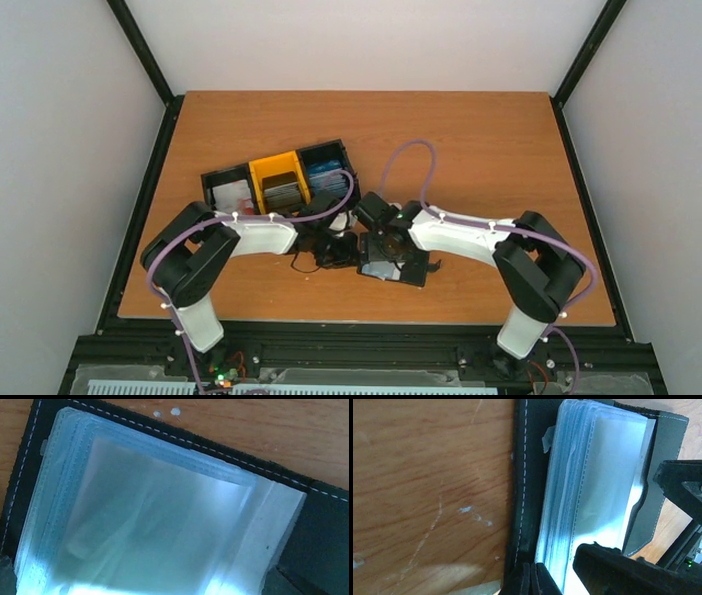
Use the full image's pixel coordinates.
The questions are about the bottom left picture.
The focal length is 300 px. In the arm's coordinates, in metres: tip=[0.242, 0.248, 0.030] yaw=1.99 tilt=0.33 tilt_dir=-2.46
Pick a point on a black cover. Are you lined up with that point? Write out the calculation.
Black cover: pixel (343, 542)
Going straight down, the gripper lands at: (145, 559)
Offset right in the image ≈ 0.068 m
Offset up in the image ≈ 0.006 m
Image right, in the arm's axes = (cos(yaw), sin(yaw)) = (cos(1.99), sin(1.99)) = (-0.407, 0.913)
Image up, in the arm's axes = (-sin(yaw), cos(yaw)) = (-0.913, -0.407)
Move = offset right * image right + offset up * image up = 0.068 * (-0.407, 0.913) + 0.006 * (-0.913, -0.407) = (-0.033, 0.060) m
New position = tip + move = (0.242, 0.248) + (-0.033, 0.060) = (0.209, 0.308) m
Length of the move = sqrt((-0.033)^2 + 0.060^2) = 0.068 m
Lined up (within 0.02 m)? 0.068 >= 0.02, so no
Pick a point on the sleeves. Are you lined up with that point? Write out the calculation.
Sleeves: pixel (153, 513)
Going straight down, the gripper lands at: (145, 559)
Offset right in the image ≈ 0.003 m
Offset up in the image ≈ 0.017 m
Image right, in the arm's axes = (cos(yaw), sin(yaw)) = (cos(1.99), sin(1.99)) = (-0.407, 0.913)
Image up, in the arm's axes = (-sin(yaw), cos(yaw)) = (-0.913, -0.407)
Move = offset right * image right + offset up * image up = 0.003 * (-0.407, 0.913) + 0.017 * (-0.913, -0.407) = (-0.017, -0.004) m
New position = tip + move = (0.242, 0.248) + (-0.017, -0.004) = (0.225, 0.244) m
Length of the move = sqrt((-0.017)^2 + (-0.004)^2) = 0.017 m
Lined up (within 0.02 m)? 0.017 < 0.02, so yes
